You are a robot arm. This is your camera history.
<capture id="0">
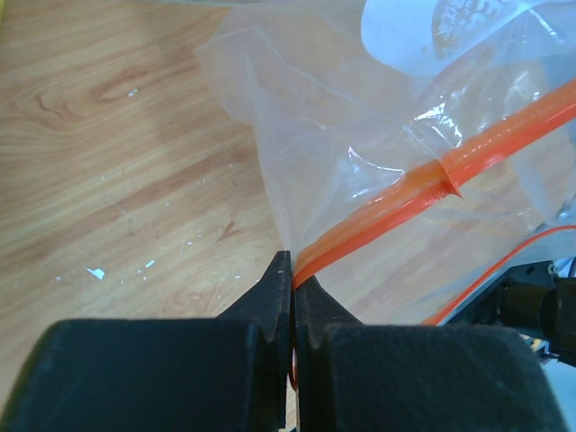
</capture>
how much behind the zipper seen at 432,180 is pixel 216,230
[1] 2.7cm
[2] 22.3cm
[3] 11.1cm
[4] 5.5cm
[2]
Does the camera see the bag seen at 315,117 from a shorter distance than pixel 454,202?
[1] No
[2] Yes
[2]
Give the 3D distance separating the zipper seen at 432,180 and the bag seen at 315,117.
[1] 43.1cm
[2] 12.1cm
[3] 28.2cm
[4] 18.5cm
[3]
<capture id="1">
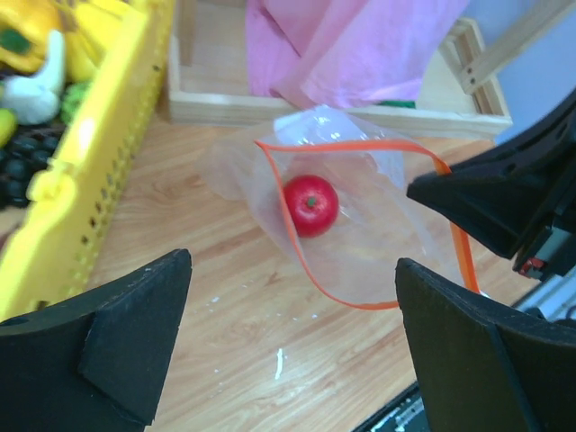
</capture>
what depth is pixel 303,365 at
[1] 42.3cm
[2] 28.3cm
[1]
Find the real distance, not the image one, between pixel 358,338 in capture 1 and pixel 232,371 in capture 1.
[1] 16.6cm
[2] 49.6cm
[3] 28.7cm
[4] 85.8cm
[1]
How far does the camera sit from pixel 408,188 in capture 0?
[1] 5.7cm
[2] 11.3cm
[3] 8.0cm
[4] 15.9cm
[2]
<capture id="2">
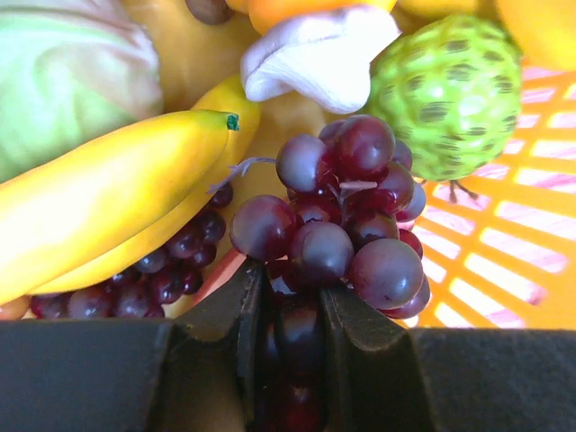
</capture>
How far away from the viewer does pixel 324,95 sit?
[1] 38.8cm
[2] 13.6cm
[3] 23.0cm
[2]
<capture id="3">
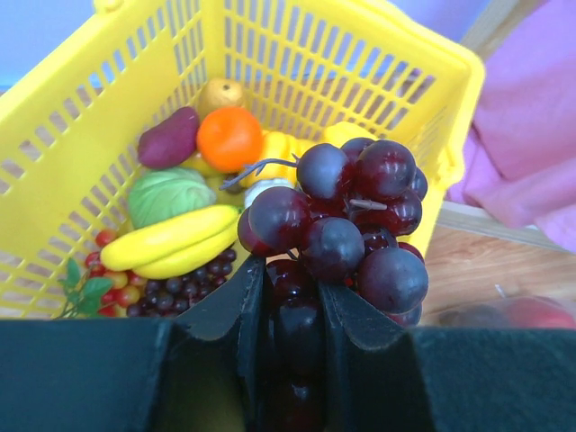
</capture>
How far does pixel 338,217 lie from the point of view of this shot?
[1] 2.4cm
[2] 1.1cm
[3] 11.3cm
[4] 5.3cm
[3]
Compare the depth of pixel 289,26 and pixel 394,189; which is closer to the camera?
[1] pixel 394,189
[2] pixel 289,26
[1]
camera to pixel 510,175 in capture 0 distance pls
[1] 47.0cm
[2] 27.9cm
[1]
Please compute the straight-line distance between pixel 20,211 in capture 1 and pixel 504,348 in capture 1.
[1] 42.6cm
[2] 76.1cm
[1]
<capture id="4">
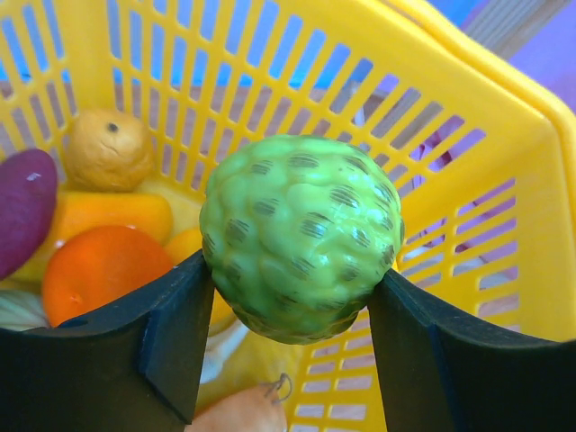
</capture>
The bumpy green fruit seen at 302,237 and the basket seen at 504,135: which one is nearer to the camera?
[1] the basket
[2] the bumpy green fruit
[2]
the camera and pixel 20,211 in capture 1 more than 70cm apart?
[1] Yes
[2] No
[2]
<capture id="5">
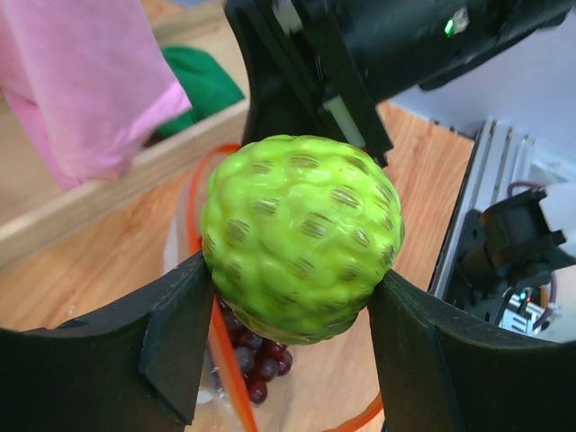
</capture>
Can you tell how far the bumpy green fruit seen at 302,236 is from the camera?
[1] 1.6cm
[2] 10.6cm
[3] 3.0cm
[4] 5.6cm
[2]
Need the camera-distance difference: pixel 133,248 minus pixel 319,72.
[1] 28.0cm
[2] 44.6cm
[1]
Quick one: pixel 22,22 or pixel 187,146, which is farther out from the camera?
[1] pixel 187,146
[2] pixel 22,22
[1]
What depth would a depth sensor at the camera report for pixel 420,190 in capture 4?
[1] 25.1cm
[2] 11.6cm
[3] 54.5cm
[1]
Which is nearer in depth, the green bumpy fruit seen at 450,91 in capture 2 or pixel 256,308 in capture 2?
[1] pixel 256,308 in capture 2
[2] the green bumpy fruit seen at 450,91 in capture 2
[1]
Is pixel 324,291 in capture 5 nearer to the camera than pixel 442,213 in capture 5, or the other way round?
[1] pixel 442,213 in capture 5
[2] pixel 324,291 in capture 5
[2]
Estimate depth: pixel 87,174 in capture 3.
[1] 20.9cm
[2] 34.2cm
[2]
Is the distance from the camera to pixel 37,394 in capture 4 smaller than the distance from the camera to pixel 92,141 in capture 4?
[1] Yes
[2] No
[1]
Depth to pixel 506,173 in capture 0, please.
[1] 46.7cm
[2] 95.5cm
[1]
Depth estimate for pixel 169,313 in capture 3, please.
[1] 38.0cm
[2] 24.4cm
[1]
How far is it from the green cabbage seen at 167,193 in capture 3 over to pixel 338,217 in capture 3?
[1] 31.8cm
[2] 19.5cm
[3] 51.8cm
[1]
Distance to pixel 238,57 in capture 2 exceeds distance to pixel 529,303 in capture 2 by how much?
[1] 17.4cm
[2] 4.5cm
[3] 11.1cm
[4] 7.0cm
[2]
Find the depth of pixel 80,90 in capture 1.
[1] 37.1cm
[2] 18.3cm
[1]
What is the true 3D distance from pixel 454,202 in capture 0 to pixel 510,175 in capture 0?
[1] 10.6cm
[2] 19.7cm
[1]
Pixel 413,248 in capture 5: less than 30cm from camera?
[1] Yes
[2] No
[2]
